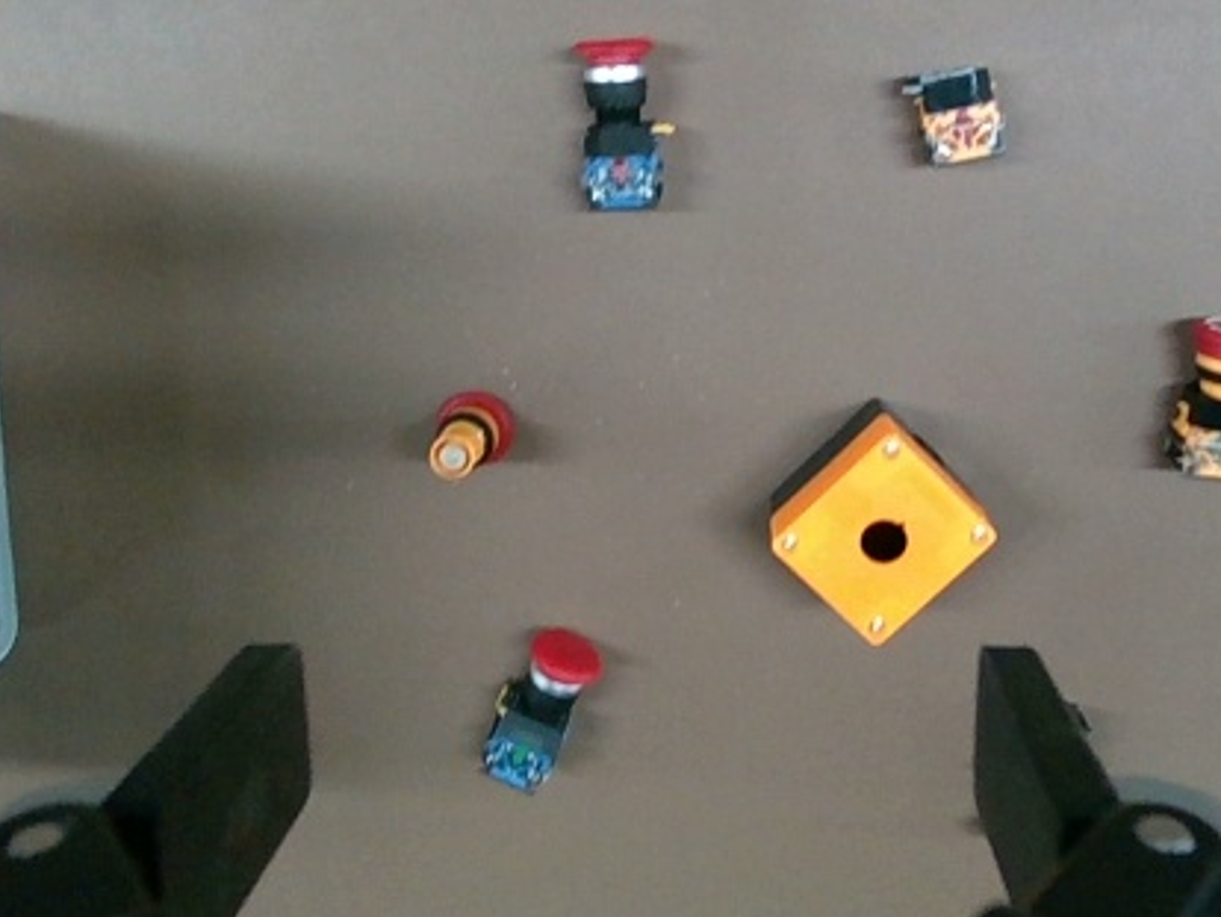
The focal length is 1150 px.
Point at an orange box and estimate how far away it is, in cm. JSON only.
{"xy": [877, 526], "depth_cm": 53.1}
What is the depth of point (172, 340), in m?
0.572
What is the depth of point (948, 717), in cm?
60.5
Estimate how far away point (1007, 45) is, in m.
0.538
